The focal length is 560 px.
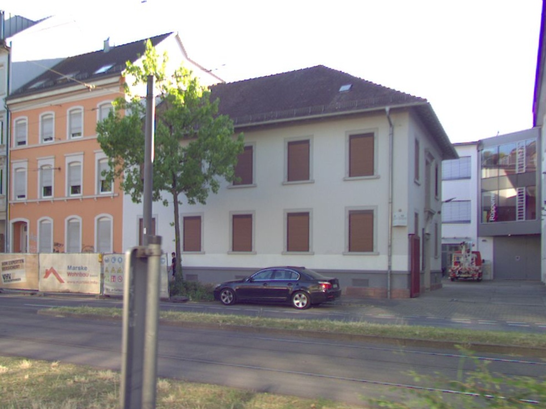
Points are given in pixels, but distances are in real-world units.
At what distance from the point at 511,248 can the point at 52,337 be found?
153 ft

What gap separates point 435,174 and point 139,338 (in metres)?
24.8

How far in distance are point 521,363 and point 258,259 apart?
17.8 meters

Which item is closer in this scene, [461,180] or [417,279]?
[417,279]

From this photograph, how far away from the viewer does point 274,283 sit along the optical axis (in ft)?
66.2

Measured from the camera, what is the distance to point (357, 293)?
81.5ft

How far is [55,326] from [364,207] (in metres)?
15.5

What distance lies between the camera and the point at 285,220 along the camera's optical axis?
26.4 metres

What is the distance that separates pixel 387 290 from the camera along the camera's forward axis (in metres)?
24.5

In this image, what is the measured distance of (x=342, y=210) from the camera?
25487 millimetres

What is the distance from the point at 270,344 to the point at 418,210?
17272mm

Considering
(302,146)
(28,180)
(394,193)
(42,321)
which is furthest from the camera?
(28,180)

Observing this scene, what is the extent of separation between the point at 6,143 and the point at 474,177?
38.7 m

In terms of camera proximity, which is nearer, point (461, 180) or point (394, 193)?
point (394, 193)

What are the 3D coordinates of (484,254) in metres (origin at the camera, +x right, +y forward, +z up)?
(17.70, 51.49, -4.32)

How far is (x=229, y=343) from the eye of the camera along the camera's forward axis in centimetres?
1095

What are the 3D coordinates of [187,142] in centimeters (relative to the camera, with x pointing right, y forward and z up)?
(-444, 2876, 315)

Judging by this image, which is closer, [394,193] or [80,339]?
[80,339]

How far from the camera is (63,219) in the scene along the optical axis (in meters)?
31.6

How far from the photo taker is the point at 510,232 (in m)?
49.3

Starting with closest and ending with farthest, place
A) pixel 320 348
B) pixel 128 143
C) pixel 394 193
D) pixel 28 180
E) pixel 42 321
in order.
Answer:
pixel 320 348, pixel 42 321, pixel 128 143, pixel 394 193, pixel 28 180

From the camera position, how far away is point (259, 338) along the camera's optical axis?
11.7m

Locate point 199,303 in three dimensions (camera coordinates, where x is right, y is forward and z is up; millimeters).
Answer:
(-2921, 21867, -3851)
